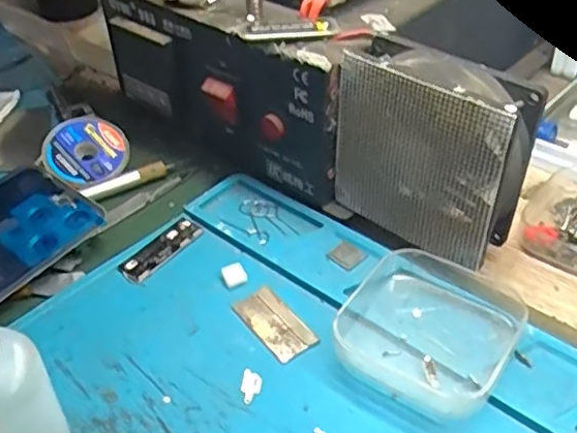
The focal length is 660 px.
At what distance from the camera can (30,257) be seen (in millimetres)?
304

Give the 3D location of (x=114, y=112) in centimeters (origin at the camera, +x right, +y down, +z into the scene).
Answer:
(-10.9, -6.5, 40.7)

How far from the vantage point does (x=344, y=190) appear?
320mm

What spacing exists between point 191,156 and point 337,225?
10.2 cm

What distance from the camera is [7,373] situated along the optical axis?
0.619 feet

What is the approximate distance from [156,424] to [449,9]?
0.238 m

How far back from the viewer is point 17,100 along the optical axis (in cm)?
41.8

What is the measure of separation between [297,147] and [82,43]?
0.768 feet

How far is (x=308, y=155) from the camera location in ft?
1.015

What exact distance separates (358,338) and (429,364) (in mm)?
29

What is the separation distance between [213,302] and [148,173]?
103 millimetres

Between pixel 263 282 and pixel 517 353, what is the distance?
11.0 cm

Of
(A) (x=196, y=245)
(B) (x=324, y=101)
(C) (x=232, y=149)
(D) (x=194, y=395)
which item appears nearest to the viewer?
(D) (x=194, y=395)

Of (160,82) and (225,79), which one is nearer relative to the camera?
(225,79)

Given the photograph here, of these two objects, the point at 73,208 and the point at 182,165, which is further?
the point at 182,165

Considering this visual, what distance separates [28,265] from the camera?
11.88 inches

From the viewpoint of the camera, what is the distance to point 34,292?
0.299 meters

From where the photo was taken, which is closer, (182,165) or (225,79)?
(225,79)

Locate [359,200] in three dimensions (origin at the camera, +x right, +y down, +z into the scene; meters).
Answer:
(0.034, -0.008, 0.319)

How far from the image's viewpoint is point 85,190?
34.9cm

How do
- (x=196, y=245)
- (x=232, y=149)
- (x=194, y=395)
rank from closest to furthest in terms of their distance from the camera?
1. (x=194, y=395)
2. (x=196, y=245)
3. (x=232, y=149)

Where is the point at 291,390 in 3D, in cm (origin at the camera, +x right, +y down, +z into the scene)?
(0.1, 6.7, 25.2)

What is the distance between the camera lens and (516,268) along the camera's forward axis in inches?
11.94
